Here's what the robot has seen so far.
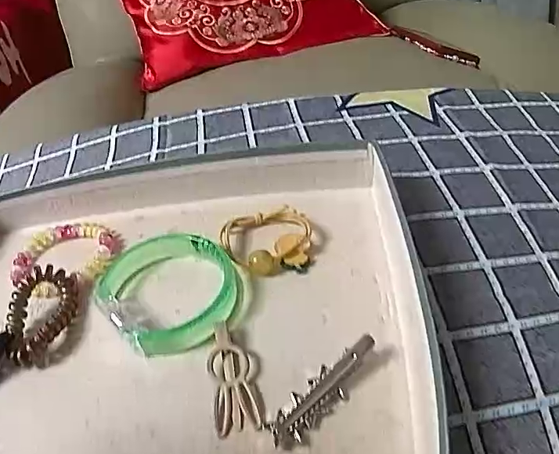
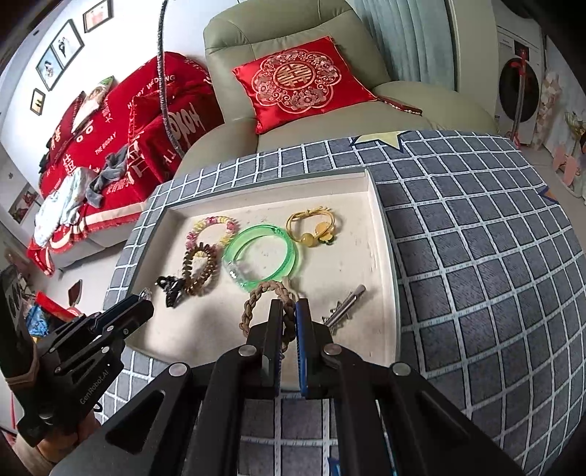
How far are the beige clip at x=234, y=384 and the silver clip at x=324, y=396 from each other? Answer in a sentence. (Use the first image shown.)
The beige clip at x=234, y=384 and the silver clip at x=324, y=396 are 4.1 cm apart.

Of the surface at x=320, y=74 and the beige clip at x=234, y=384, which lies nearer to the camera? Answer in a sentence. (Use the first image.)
Weighing the surface at x=320, y=74 against the beige clip at x=234, y=384 for camera distance, the nearer is the beige clip at x=234, y=384.

